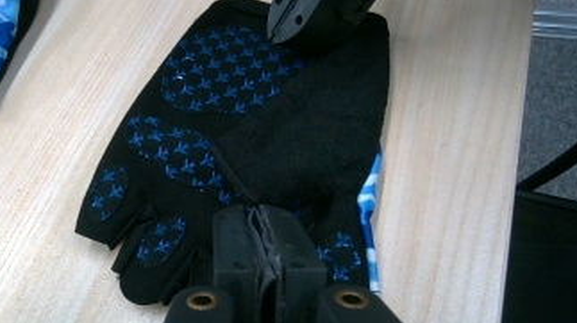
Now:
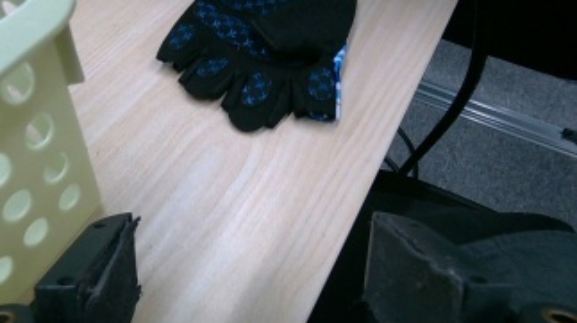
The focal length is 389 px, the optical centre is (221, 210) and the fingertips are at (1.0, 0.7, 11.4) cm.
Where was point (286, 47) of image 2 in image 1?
[270, 195]
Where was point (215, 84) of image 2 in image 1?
[163, 281]
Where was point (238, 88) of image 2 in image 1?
[200, 280]
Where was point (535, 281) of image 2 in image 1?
out of view
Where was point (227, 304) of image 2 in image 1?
out of view
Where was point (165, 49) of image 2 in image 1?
[85, 221]
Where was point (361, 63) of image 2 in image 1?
[404, 169]
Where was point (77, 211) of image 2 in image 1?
out of view
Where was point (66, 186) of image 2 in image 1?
out of view
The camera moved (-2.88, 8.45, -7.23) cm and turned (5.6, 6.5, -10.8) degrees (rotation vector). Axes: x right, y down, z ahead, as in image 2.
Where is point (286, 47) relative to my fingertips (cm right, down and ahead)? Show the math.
Match in image 1: (270, 195)
Lens distortion: small
Corrected for the turn = (270, 195) rotated by (-5.6, -6.5, 10.8) degrees = (224, 238)
Parallax in y = 238 − 47 = 191 px
Pixels from centre = 238 − 210 = 28 px
Depth = (focal length × move down − pixels from centre × move ahead) ÷ parallax = (389 × 8.45 − 28 × (-7.23)) ÷ 191 = (3287.05 − (-202.44)) ÷ 191 = 3489.49 ÷ 191 = 18.3 cm
Right of the camera = (x − centre x) × depth ÷ focal length = (286 − 221) × 18.3 ÷ 389 = 3.1 cm
Down from the camera = (y − centre y) × depth ÷ focal length = (47 − 210) × 18.3 ÷ 389 = -7.7 cm
Offset = (right, down, depth) − fingertips = (3.1, -7.7, 18.3) − (1.0, 0.7, 11.4) = (2.1, -8.4, 6.9) cm
Between the fingers? no
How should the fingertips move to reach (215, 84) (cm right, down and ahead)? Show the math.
Match in image 1: (163, 281)
Lens distortion: small
Corrected for the turn = (163, 281) rotated by (-5.6, -6.5, 10.8) degrees = (99, 306)
Parallax in y = 306 − 84 = 222 px
Pixels from centre = 306 − 210 = 96 px
Depth = (focal length × move down − pixels from centre × move ahead) ÷ parallax = (389 × 8.45 − 96 × (-7.23)) ÷ 222 = (3287.05 − (-694.08)) ÷ 222 = 3981.13 ÷ 222 = 17.9 cm
Right of the camera = (x − centre x) × depth ÷ focal length = (215 − 221) × 17.9 ÷ 389 = -0.3 cm
Down from the camera = (y − centre y) × depth ÷ focal length = (84 − 210) × 17.9 ÷ 389 = -5.8 cm
Offset = (right, down, depth) − fingertips = (-0.3, -5.8, 17.9) − (1.0, 0.7, 11.4) = (-1.3, -6.5, 6.5) cm
Between the fingers? no
